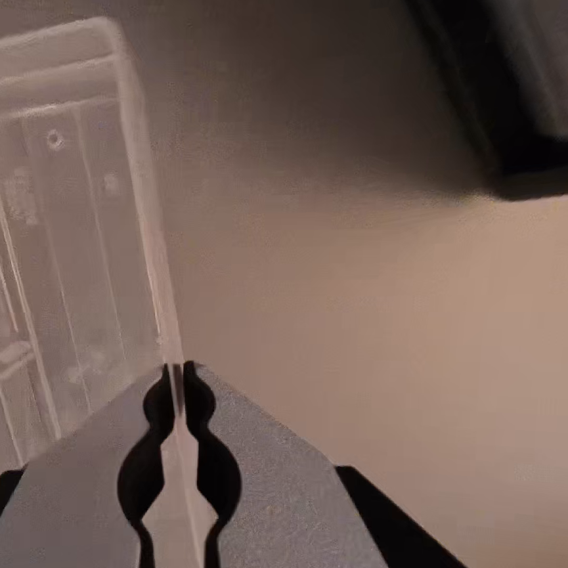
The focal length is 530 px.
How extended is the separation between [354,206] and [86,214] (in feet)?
0.328

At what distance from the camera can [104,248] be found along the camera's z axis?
0.185 metres

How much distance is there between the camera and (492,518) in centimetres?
25.3

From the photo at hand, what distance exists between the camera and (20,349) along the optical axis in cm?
17.9

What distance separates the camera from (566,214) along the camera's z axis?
247 mm

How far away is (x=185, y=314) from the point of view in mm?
205

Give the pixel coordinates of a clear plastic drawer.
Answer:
[34, 247]

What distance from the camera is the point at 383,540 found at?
7.8 centimetres

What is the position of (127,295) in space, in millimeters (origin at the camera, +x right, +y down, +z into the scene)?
(-58, 6, 189)

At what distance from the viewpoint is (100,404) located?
0.189 m

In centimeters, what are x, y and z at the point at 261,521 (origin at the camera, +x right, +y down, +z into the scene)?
(-0.4, 3.8, 7.8)

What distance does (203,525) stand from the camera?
8.18 inches
